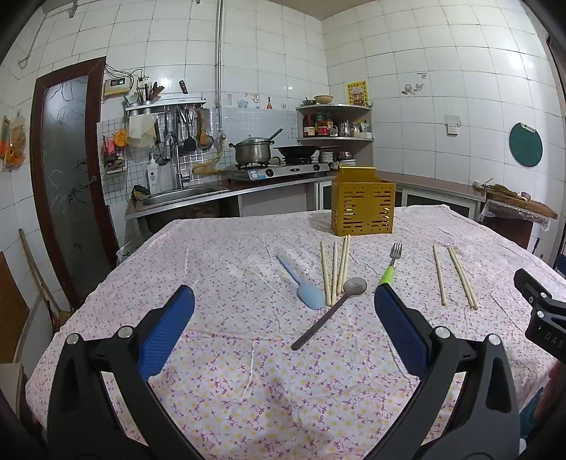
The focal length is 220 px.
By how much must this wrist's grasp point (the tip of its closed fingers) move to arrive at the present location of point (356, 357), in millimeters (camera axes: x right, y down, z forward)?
(79, 107, 63)

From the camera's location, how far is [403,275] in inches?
13.10

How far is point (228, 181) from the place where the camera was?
60.00 inches

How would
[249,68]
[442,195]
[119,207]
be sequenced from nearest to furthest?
[442,195]
[119,207]
[249,68]

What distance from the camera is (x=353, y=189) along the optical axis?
1.586ft

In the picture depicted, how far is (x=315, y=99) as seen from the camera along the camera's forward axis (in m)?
1.805

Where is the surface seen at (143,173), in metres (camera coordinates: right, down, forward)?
(-0.988, -0.366, 1.285)

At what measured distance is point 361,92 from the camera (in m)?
1.846

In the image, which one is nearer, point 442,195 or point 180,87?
point 442,195

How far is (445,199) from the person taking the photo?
1.050m

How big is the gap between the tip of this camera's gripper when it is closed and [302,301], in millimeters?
186

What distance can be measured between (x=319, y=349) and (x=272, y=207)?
48.38 inches

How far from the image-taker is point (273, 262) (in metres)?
0.411

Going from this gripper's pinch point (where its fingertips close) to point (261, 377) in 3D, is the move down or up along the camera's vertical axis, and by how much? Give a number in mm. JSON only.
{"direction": "down", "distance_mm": 118}

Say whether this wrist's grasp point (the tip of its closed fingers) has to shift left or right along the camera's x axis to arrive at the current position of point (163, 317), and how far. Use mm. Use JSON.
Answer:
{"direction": "left", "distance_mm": 49}

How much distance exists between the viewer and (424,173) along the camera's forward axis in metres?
1.599

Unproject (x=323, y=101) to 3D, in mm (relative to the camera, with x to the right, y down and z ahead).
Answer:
(378, -1159, 1774)

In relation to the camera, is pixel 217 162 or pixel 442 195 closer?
pixel 442 195

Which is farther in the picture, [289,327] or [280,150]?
[280,150]

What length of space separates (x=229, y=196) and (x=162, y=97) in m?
0.966

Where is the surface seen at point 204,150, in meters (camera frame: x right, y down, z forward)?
(-0.588, -0.564, 1.499)

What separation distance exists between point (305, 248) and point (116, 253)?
4.999 ft

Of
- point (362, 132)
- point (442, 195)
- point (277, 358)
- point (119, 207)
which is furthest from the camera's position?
point (362, 132)

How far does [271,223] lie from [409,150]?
1.709 metres

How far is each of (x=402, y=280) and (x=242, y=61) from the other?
1.985 metres

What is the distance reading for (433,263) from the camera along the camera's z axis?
1.169 feet

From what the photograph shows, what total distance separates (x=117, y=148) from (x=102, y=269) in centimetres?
86.7
